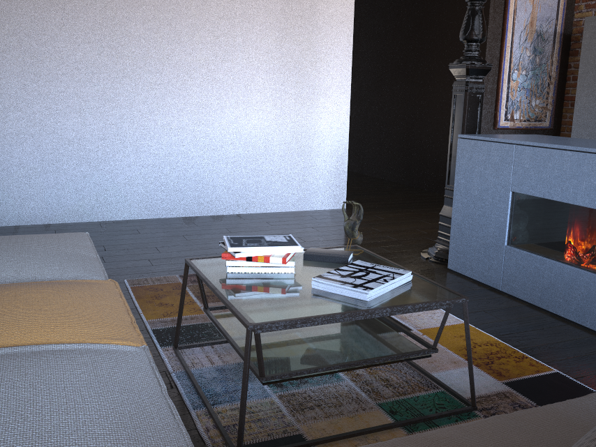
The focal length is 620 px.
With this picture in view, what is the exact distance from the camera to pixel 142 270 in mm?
3667

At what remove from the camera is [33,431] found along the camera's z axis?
114cm

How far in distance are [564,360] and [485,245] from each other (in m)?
1.06

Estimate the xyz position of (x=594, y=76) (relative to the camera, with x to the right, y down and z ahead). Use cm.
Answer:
(264, -131, 549)

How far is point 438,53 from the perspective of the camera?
272 inches

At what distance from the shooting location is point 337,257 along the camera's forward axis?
7.83ft

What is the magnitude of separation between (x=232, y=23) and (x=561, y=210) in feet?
10.6

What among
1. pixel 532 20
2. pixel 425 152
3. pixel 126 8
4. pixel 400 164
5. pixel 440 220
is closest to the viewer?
pixel 440 220

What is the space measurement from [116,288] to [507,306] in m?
2.01

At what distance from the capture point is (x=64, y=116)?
4781 millimetres

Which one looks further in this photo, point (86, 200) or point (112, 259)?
point (86, 200)

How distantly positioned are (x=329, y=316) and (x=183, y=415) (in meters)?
0.63

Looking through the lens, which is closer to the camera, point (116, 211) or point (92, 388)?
point (92, 388)

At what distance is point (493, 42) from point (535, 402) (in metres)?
4.86

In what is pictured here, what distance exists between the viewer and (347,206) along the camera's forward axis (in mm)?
6048

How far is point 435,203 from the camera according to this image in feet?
20.7

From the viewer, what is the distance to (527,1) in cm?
621

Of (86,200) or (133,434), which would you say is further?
(86,200)

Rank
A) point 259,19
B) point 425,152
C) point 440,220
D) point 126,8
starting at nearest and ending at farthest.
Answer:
point 440,220, point 126,8, point 259,19, point 425,152

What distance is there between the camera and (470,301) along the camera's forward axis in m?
3.26

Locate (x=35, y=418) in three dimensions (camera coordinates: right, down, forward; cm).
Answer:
(-50, 37, 118)

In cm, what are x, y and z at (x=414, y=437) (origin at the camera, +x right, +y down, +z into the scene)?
(23, 43, 125)

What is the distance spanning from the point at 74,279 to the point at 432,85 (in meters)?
5.66
